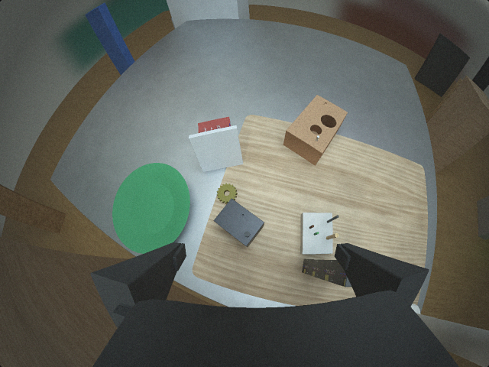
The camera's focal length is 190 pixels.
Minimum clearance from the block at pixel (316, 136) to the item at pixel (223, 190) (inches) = 6
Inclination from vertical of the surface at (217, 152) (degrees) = 16
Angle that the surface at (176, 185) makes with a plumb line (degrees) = 65
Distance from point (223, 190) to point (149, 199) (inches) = 7
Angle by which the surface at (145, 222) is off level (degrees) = 0
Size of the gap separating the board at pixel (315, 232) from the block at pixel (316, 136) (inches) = 4
